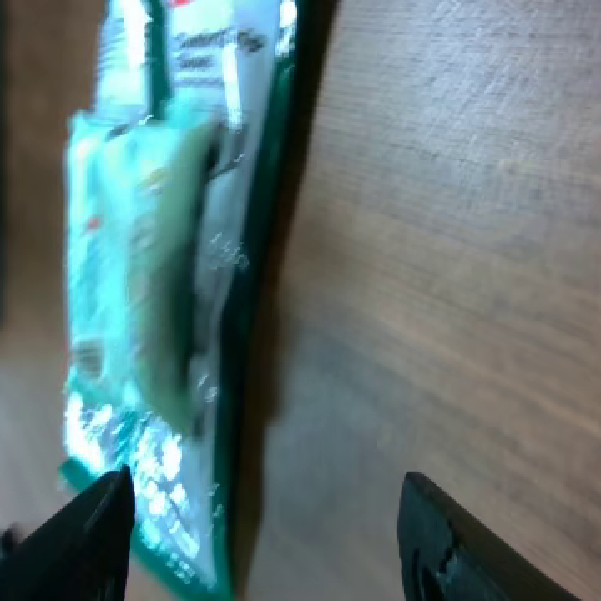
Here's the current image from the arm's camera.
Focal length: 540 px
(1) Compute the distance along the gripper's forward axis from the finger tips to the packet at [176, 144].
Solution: 11 cm.
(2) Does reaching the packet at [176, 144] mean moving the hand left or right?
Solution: Left.
